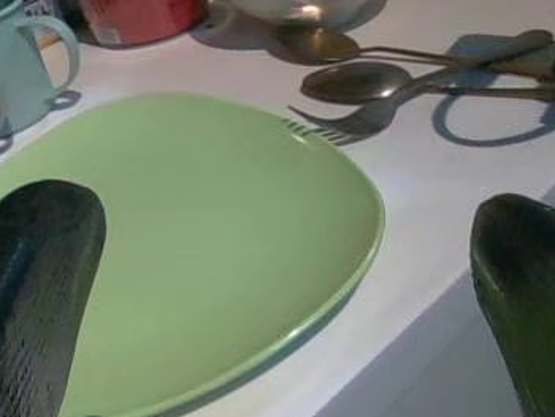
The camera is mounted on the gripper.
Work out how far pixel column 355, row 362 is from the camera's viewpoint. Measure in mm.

229 mm or so.

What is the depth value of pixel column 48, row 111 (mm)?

Roughly 427 mm from the viewpoint.

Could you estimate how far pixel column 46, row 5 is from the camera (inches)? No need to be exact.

Roughly 21 in.

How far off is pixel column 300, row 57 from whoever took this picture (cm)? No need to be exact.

43 cm.

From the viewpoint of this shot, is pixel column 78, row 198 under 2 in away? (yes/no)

no

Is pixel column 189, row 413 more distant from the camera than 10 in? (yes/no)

no

